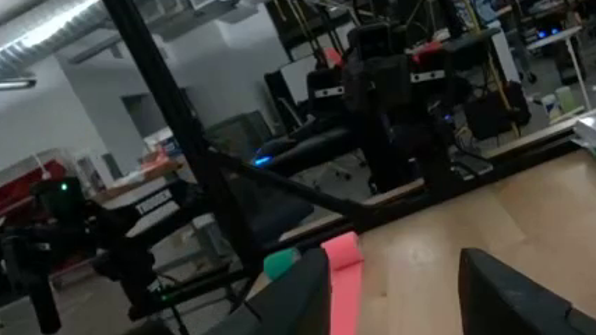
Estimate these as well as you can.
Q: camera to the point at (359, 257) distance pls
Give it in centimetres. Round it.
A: 65 centimetres
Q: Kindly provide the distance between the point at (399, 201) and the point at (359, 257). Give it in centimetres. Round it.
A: 16 centimetres
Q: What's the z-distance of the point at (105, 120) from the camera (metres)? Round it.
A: 5.56 metres
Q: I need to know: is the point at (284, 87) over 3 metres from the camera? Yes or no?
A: yes
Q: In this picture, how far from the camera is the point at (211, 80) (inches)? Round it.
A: 223 inches
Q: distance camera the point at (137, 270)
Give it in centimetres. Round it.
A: 88 centimetres
